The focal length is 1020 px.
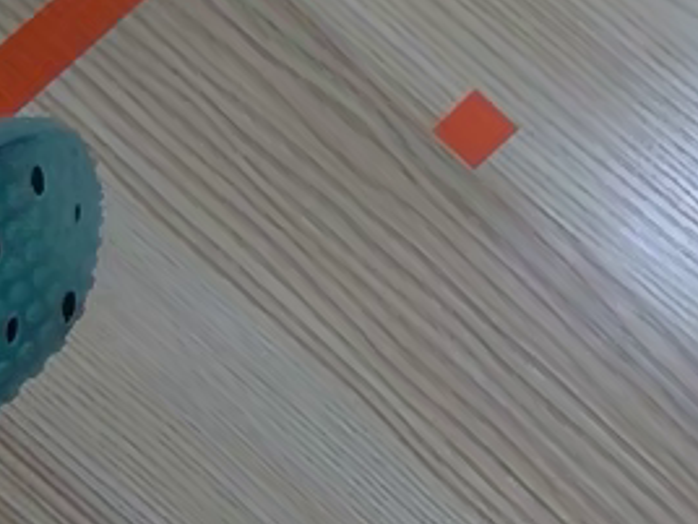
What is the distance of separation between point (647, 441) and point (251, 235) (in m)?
0.14

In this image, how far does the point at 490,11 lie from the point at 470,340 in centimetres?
10.8

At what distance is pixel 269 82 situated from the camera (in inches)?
13.00

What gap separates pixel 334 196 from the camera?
323 mm

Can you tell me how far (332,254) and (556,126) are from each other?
0.08 meters

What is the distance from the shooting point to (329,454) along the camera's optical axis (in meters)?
0.31

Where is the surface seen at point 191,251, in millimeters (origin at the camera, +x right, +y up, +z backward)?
(-46, 4, -322)

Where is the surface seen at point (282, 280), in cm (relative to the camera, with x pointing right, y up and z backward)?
(-1.9, -0.5, -32.0)

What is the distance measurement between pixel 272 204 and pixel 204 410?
6.3 cm

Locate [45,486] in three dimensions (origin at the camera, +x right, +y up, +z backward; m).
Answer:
(-0.082, -0.061, -0.313)

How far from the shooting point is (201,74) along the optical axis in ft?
1.09

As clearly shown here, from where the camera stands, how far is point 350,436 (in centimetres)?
31.1

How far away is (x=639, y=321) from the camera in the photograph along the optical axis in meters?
0.31

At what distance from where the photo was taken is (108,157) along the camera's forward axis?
0.33 meters

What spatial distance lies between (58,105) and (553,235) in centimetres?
15.8

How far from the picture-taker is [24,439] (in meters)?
0.32

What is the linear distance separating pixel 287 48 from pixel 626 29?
0.367ft

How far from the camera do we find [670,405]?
1.010ft

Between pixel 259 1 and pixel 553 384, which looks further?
pixel 259 1
